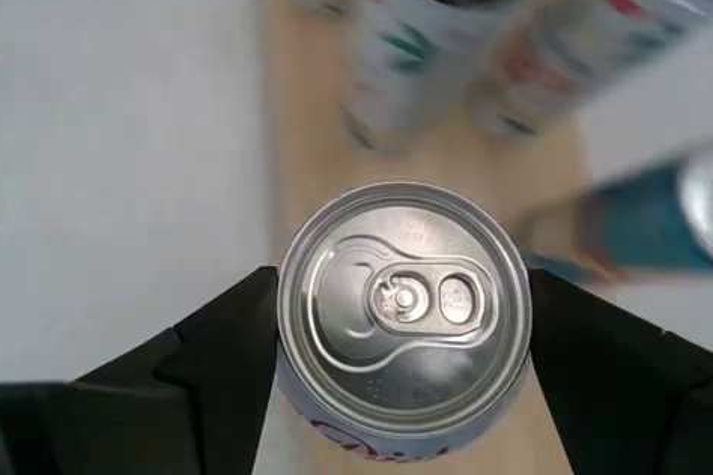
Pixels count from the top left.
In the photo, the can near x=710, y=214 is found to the right of the gripper.
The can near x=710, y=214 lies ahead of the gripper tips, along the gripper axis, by 2.6 in.
